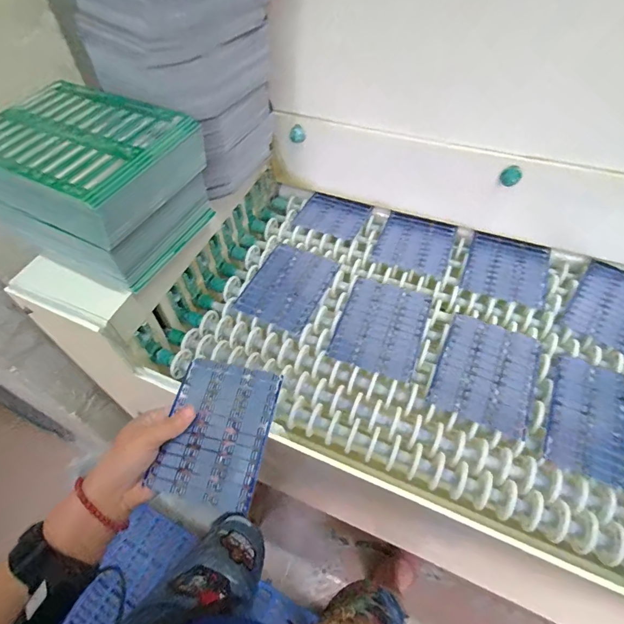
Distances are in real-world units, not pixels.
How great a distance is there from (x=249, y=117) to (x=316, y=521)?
3.827 feet

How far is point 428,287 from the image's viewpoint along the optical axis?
22.83 inches

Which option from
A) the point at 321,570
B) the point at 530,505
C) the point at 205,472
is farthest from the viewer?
the point at 321,570

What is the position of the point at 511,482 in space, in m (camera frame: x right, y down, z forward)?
(0.213, 0.183, 0.416)

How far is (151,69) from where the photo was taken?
0.418m

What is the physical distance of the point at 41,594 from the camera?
0.288 m

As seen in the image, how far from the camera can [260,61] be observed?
1.567 feet

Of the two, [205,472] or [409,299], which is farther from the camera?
[409,299]

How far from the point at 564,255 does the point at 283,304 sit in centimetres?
41.7

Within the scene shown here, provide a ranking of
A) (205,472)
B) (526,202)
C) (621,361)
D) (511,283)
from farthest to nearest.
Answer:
(526,202) > (511,283) > (621,361) > (205,472)

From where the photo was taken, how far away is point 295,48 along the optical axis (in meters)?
0.511

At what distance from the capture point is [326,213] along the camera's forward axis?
2.183 ft

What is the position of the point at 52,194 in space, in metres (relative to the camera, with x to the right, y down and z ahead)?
(-0.245, -0.110, 0.353)

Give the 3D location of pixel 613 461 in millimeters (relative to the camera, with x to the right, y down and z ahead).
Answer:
(312, 157, 414)

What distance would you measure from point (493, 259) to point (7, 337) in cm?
90.5

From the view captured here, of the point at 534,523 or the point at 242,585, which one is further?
the point at 242,585

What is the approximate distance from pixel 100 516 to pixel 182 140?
1.260ft

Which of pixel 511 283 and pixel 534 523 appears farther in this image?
pixel 511 283

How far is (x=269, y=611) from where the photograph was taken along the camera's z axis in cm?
100.9

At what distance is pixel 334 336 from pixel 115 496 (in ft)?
1.012

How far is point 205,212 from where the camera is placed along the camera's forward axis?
504 millimetres

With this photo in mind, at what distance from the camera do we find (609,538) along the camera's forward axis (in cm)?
38.3

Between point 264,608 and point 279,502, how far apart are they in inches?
11.51
